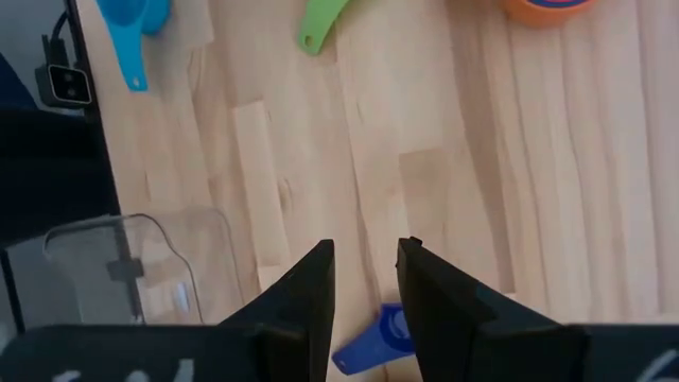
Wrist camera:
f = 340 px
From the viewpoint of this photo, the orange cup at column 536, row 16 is 28.2 centimetres away.
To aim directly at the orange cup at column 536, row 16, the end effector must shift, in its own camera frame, up.
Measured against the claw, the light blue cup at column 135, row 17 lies left.
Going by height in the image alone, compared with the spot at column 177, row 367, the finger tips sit higher.
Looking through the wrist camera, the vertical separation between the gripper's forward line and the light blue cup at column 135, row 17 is 10.6 centimetres up.
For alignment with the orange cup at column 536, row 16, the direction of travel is right.
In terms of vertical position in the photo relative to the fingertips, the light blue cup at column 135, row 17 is further up.
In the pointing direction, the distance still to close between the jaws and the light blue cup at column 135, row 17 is 32.3 centimetres.
